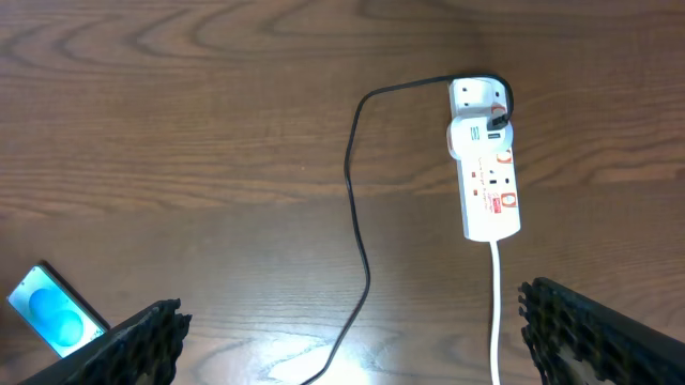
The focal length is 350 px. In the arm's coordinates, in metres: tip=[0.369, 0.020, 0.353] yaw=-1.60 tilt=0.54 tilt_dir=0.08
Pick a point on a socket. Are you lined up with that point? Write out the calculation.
Socket: at (487, 170)
Spot straight below the gripper: (360, 247)
Gap right in the image ≈ 0.156 m
Gap up in the image ≈ 0.096 m
Image right, in the arm's axes = (cos(yaw), sin(yaw)) = (cos(-1.60), sin(-1.60)) = (-0.029, -1.000)
Image up, in the arm's axes = (-sin(yaw), cos(yaw)) = (1.000, -0.029)
Move = gap right × image right + gap up × image up = 0.156 × (-0.029, -1.000) + 0.096 × (1.000, -0.029) = (0.091, -0.159) m
New position = tip + move = (0.369, 0.020) + (0.091, -0.159) = (0.460, -0.139) m
Length of the move = √(0.091² + (-0.159)²) = 0.183 m
Lined up (within 0.02 m)? 0.183 ≥ 0.02, so no
